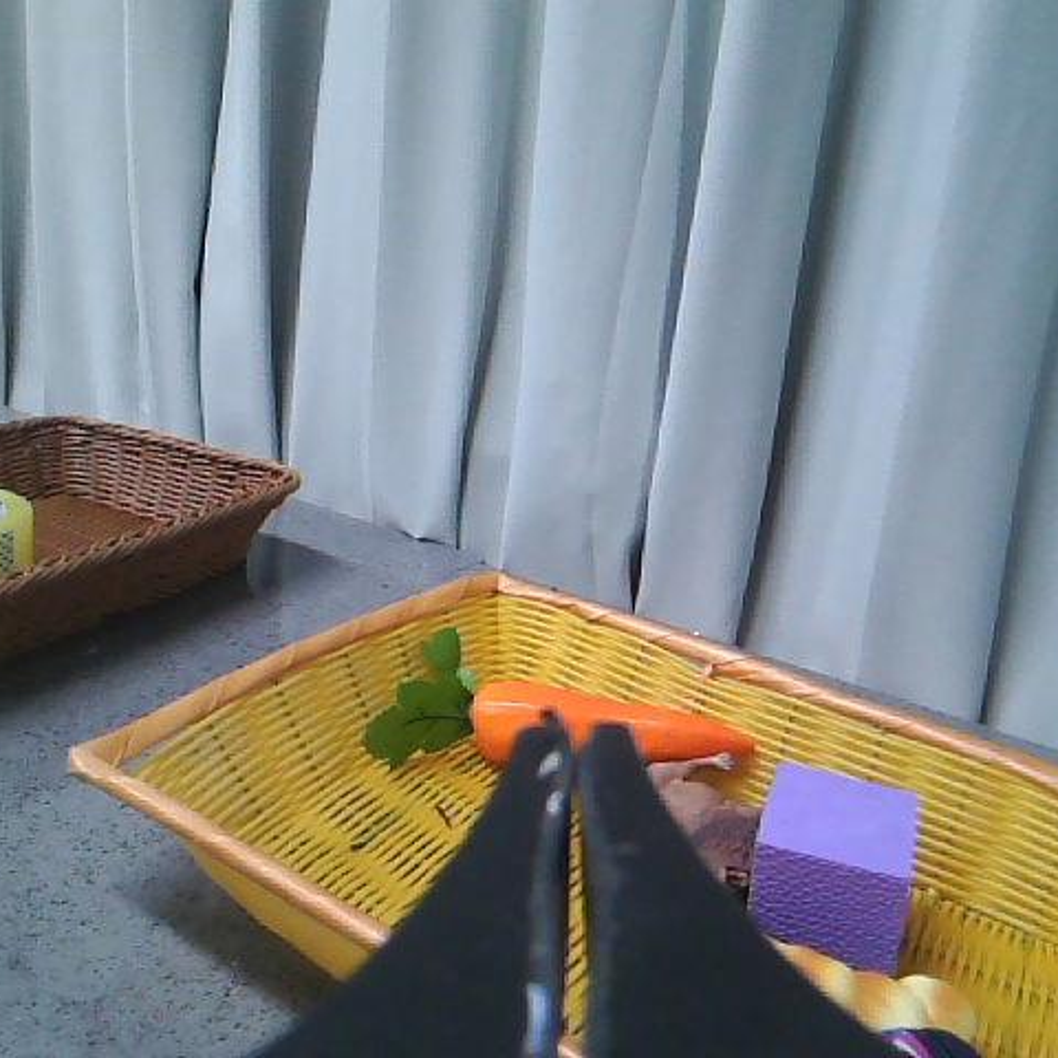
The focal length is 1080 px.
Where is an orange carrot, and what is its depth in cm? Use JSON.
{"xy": [508, 706], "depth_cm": 53.6}
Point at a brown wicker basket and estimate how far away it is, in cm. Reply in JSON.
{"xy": [135, 545], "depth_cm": 61.0}
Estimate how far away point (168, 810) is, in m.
0.381
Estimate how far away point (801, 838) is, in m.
0.420
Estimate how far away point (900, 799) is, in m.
0.449
